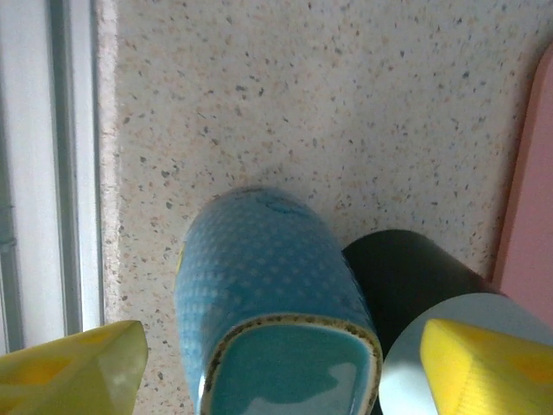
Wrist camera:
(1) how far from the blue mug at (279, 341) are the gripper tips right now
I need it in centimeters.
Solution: about 0.6 centimeters
